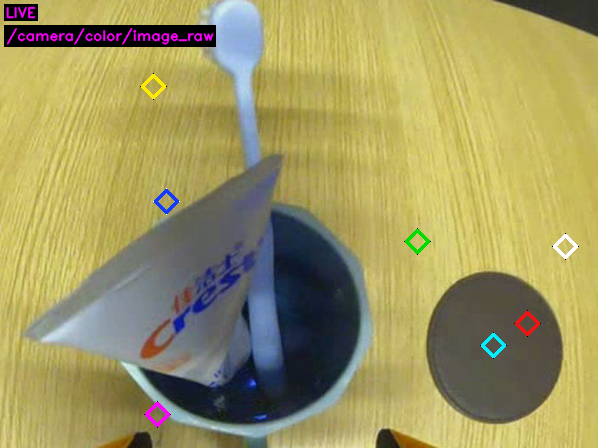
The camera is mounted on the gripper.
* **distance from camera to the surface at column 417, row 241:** 26 centimeters.
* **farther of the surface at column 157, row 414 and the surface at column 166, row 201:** The surface at column 166, row 201.
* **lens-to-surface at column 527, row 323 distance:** 25 centimeters.
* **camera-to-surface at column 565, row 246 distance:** 28 centimeters.
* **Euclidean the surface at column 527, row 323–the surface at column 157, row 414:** 22 centimeters.
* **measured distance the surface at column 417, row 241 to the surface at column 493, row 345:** 8 centimeters.
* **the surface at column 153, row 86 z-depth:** 29 centimeters.
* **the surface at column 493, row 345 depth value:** 24 centimeters.
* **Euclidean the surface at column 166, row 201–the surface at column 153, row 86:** 10 centimeters.
